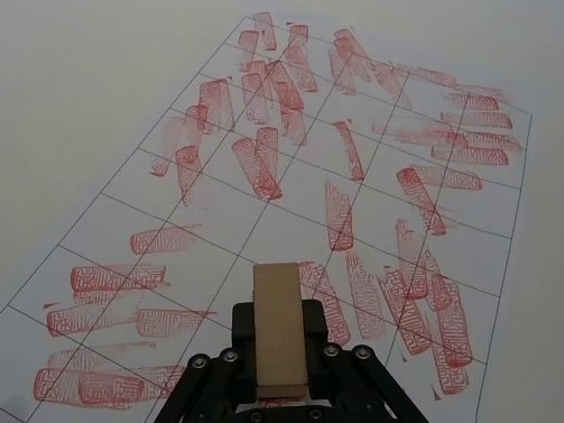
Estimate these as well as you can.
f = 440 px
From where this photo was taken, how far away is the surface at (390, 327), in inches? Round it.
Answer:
9 in
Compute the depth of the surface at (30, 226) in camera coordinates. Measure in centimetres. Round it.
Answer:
22 cm
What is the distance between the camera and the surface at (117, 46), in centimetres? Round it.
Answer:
27 cm
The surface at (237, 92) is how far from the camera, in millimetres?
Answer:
263 mm
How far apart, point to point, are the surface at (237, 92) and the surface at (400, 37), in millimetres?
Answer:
120 mm
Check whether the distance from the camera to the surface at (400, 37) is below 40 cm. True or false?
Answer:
true
